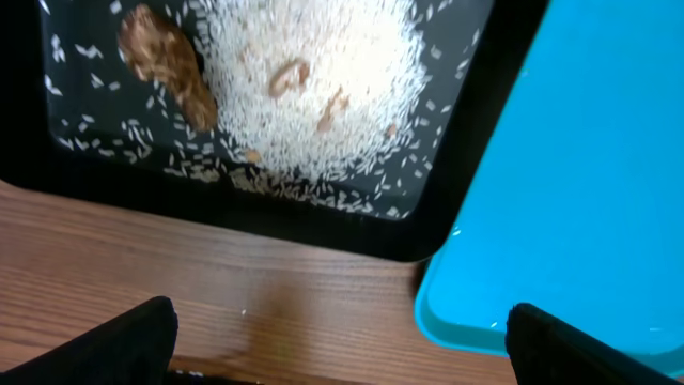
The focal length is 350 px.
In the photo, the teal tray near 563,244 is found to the right of the gripper.
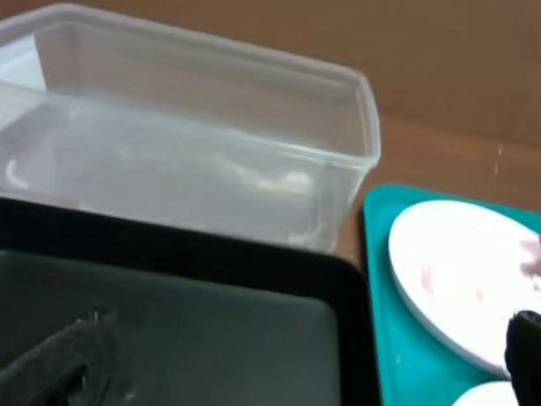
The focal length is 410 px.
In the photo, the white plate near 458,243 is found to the right of the gripper.
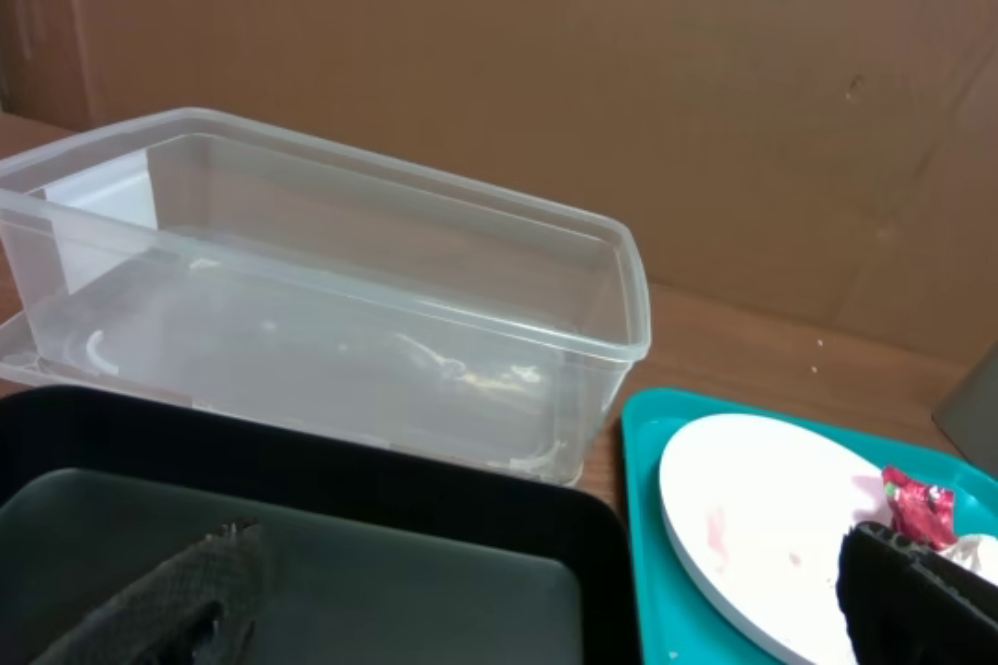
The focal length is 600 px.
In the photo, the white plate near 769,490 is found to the right of the gripper.
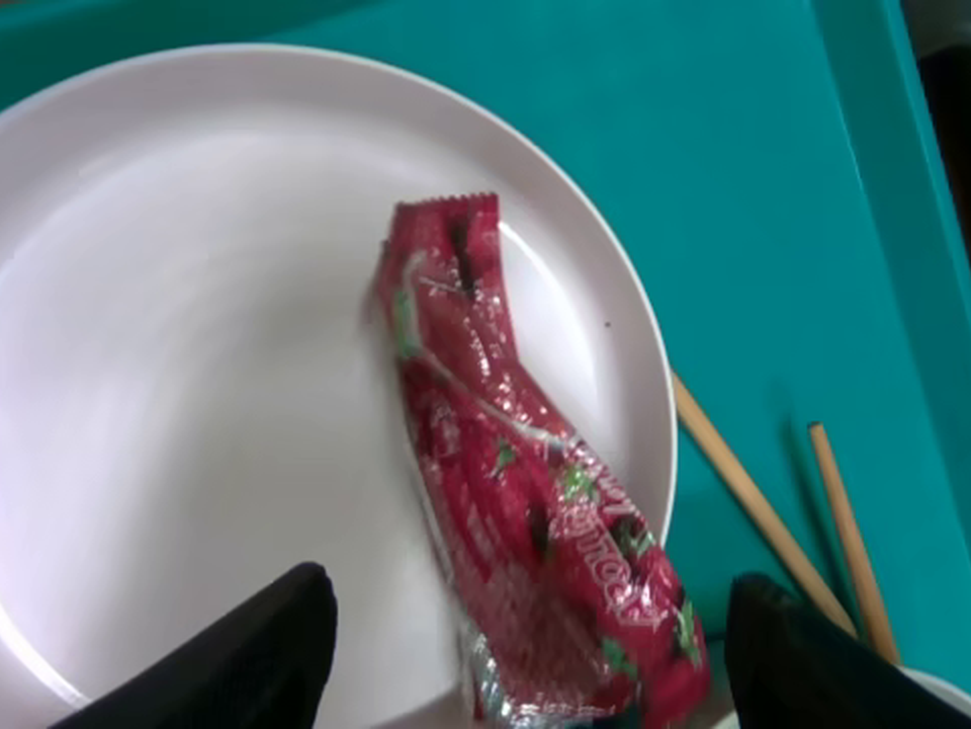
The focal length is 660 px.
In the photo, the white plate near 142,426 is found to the left of the gripper.
